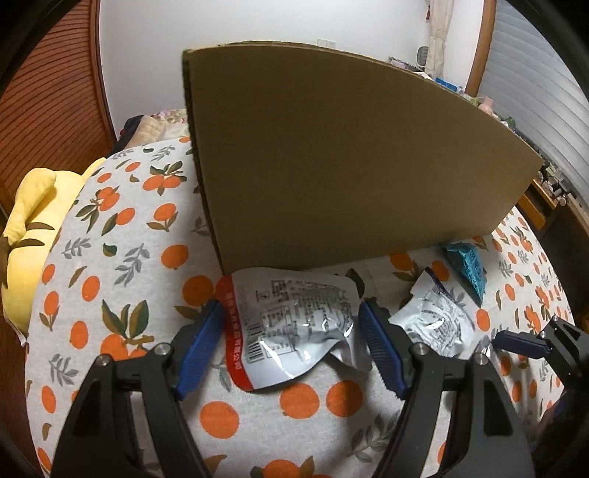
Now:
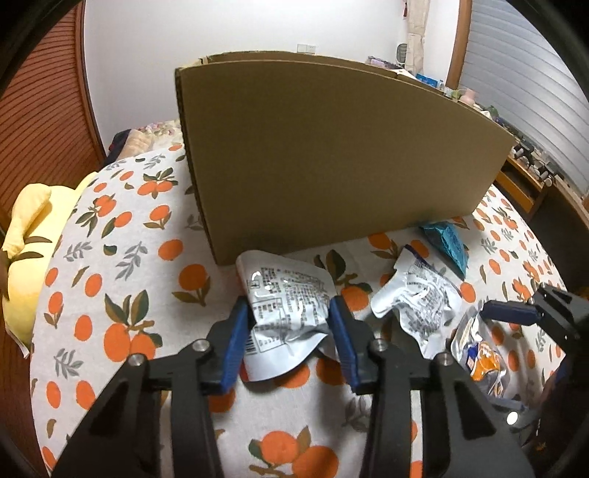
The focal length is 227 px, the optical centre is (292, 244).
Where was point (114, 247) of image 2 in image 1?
[114, 248]
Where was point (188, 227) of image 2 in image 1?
[195, 231]
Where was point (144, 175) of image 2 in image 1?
[151, 168]
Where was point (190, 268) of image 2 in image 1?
[195, 280]
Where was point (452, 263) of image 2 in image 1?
[470, 288]
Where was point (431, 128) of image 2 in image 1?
[473, 148]
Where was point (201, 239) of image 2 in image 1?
[208, 246]
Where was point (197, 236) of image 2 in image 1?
[203, 242]
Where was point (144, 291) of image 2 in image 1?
[144, 302]
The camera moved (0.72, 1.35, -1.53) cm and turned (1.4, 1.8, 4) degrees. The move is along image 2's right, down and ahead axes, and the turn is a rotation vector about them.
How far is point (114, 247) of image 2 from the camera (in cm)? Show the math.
Match in image 1: (114, 248)
Lens distortion: too large to triangulate
Depth ~ 15.0 cm
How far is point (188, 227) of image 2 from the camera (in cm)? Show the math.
Match in image 1: (195, 231)
Lens distortion: too large to triangulate
Depth ~ 17.2 cm
